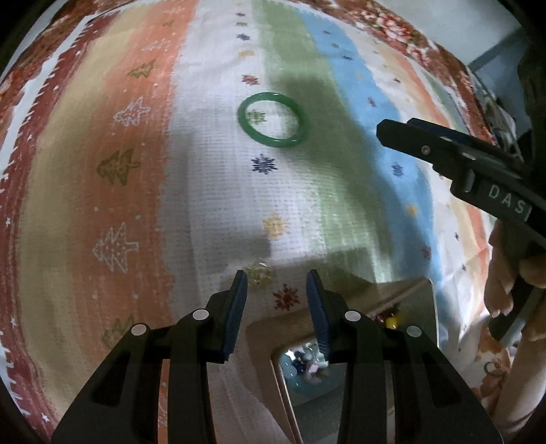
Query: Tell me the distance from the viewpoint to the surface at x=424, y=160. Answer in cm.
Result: The depth is 9 centimetres.
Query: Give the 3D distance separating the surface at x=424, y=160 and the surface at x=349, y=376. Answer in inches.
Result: Estimated: 4 inches.
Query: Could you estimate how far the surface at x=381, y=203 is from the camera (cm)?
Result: Approximately 22 centimetres.
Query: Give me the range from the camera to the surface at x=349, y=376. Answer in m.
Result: Somewhere near 0.05 metres.
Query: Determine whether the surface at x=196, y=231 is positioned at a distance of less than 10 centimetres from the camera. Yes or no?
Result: no
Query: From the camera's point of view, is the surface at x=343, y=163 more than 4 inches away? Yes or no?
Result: yes
